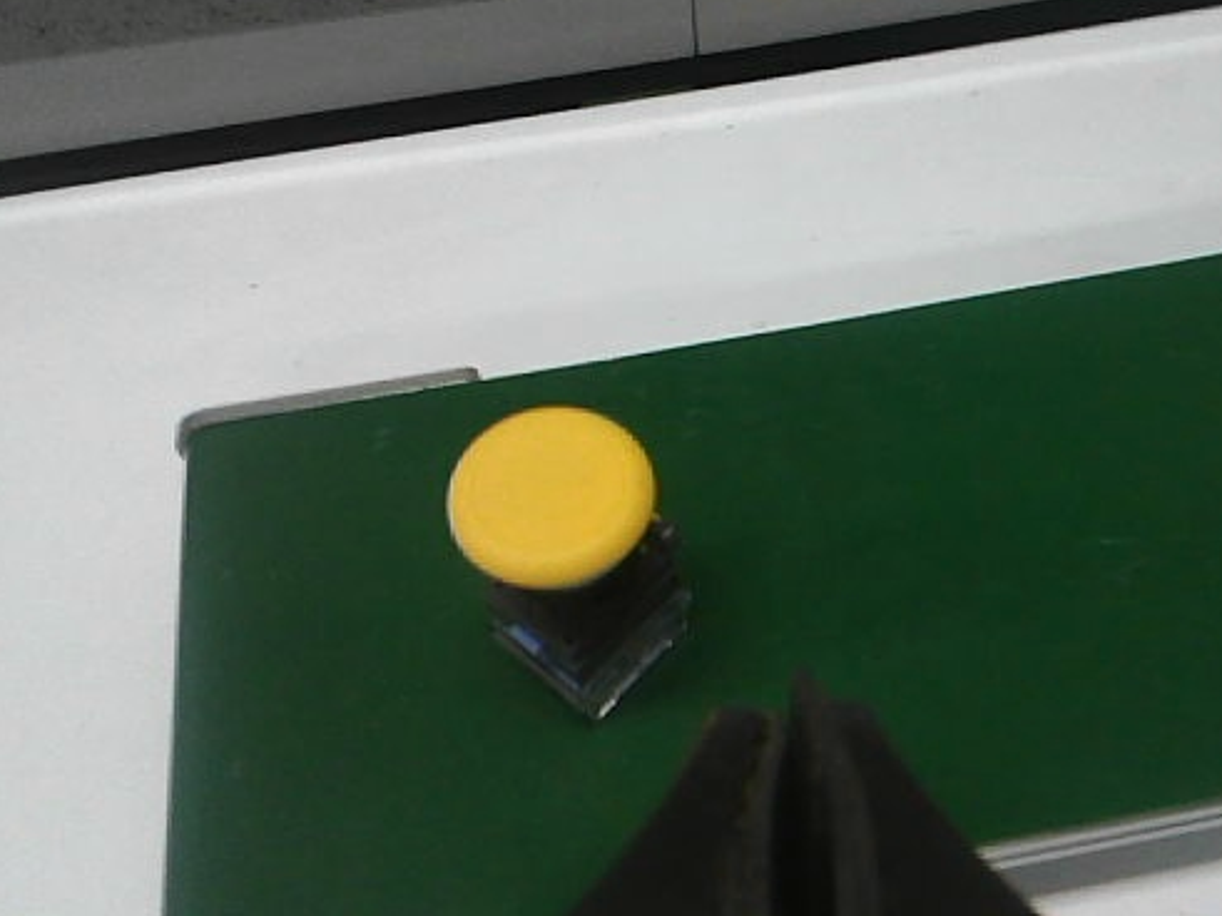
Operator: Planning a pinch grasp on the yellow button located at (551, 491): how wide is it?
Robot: ~3.6 centimetres
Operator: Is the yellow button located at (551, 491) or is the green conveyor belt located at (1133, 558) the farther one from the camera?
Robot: The green conveyor belt
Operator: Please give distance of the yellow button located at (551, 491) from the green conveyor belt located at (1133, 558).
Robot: ~15.1 centimetres
